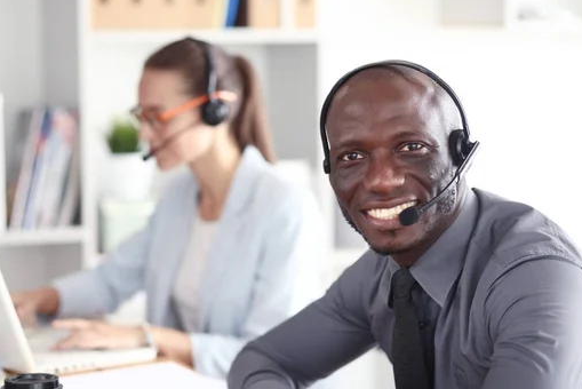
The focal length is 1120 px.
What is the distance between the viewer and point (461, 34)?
3.41m

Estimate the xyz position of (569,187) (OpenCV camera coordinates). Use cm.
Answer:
(92, -2, 370)

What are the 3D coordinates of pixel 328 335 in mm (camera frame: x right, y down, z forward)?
(63, 235, 1860)

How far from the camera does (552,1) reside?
3612 mm

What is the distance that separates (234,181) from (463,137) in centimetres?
113

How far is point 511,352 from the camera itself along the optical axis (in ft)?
4.54

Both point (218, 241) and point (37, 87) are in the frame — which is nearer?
point (218, 241)

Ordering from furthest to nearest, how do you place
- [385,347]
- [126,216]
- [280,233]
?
1. [126,216]
2. [280,233]
3. [385,347]

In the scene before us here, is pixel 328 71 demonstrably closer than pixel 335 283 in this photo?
No

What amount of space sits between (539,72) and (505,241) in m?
2.27

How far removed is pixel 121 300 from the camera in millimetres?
2818

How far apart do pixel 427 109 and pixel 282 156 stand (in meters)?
1.93

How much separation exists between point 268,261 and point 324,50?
0.97m

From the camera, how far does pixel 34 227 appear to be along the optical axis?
3.15m

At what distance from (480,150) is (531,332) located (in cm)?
226

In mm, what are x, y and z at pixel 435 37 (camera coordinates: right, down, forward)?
(456, -497, 3533)

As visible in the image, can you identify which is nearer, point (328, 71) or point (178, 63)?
point (178, 63)

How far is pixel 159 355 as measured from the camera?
2.25 metres

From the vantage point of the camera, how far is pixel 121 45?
337 cm

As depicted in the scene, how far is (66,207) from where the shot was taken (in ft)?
10.3

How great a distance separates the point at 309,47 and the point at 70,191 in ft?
2.68

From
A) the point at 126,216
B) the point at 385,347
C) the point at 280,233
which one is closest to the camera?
the point at 385,347

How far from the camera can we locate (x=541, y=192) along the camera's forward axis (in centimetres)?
368
